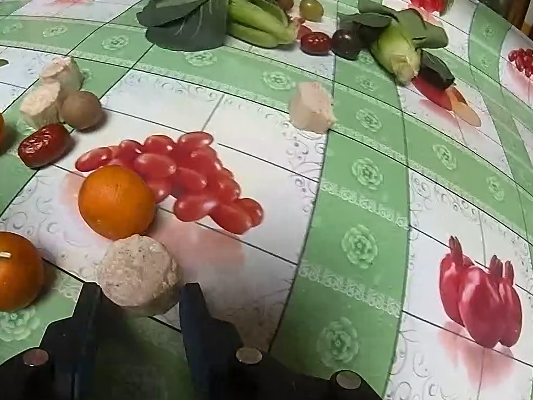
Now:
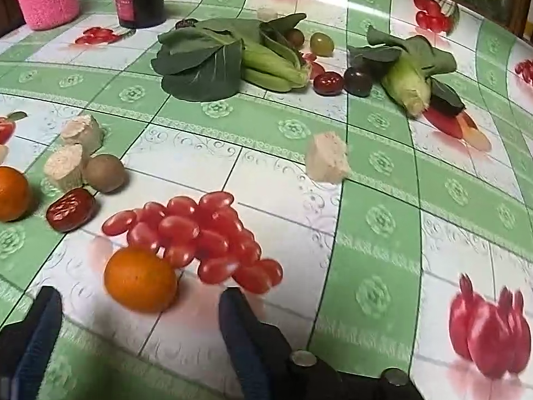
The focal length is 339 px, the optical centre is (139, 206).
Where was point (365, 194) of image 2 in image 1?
[351, 146]
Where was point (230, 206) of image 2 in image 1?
[209, 146]
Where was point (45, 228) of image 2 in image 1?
[18, 164]
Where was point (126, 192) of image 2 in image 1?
[102, 131]
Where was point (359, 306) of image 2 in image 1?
[345, 254]
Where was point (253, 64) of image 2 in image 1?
[239, 18]
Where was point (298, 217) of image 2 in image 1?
[280, 161]
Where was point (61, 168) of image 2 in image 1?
[38, 105]
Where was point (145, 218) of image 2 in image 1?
[120, 154]
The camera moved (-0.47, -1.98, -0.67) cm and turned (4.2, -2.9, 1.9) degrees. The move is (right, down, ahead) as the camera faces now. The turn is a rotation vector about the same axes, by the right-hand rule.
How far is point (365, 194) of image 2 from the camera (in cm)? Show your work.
Same point in image 1: (351, 146)
Lens distortion: too large to triangulate
Depth by eye ≈ 17.1 cm
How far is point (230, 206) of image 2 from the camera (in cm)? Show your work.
Same point in image 1: (209, 146)
Lens distortion: small
Without the rotation = (209, 146) rotated by (-4.2, 2.9, -1.9) degrees = (225, 168)
Shift in y = 168 − 206 = -38 px
Pixels from centre = 168 − 206 = -38 px
Depth = (focal length × move down − pixels from centre × move ahead) ÷ shift = (339 × (-1.98) − (-38) × (-0.67)) ÷ (-38) = (-671.22 − 25.46) ÷ (-38) = -696.68 ÷ (-38) = 18.3 cm
